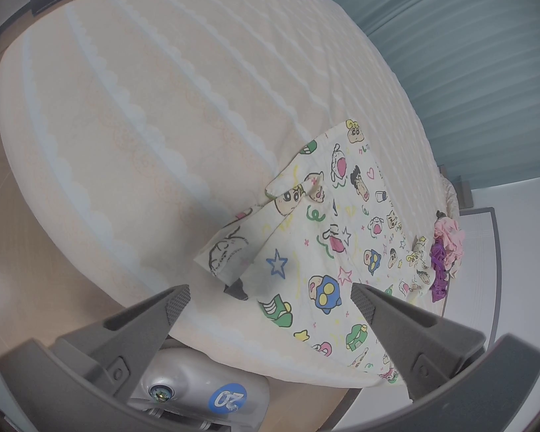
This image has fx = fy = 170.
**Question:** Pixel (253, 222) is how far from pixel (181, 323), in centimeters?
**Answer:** 10.5

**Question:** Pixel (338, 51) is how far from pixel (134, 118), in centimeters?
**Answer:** 51.8

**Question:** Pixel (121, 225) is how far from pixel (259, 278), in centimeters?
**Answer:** 11.5

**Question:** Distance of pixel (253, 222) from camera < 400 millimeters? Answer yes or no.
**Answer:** Yes

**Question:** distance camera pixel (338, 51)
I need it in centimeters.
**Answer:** 32.5

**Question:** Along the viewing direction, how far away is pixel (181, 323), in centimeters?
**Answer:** 12.0

